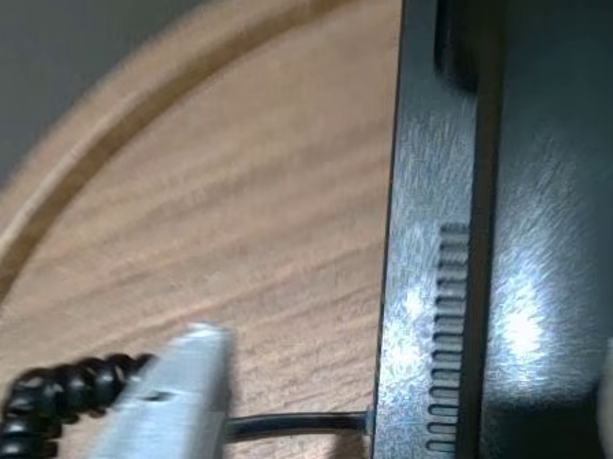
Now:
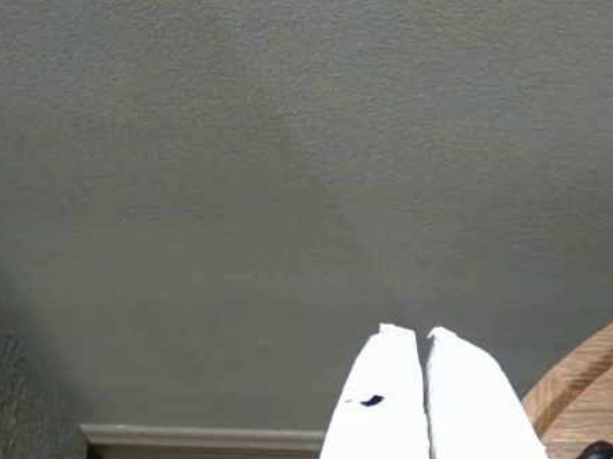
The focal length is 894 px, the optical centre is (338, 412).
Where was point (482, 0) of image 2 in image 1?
out of view
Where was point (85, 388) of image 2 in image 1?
out of view
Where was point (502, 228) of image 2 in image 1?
[9, 49]
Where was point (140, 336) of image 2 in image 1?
out of view
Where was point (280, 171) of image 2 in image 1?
out of view
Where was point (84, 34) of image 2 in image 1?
out of view
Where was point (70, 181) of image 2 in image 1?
out of view
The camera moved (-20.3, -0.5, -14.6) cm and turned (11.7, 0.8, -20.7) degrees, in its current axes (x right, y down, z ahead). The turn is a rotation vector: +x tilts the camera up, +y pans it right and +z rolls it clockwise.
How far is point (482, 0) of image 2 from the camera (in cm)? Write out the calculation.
Same point in image 1: out of view, so can't triangulate
Depth ≈ 39.3 cm
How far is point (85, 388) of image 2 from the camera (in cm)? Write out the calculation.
Same point in image 1: out of view, so can't triangulate
Depth ≈ 85.1 cm
